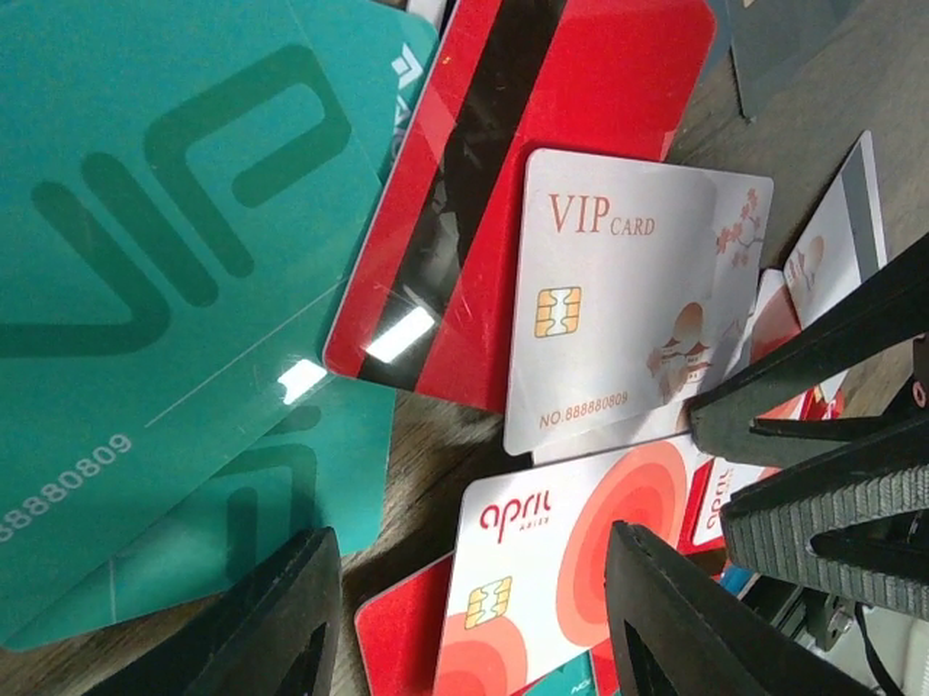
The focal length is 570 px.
The red circle near (633, 508) stays put while the red card near (581, 102) is moved to it. Is that move closer to the camera or farther from the camera?

farther

In the image, should the red circle near (633, 508) move up or down to reach the red card near (581, 102)?

up

Which horizontal direction in the frame should the gripper slide to get away from the red circle near (633, 508)?

left

Looking at this image, would you say the white VIP card near (639, 305) sits within 10cm of the gripper's fingertips in a direct line? True or false?

True

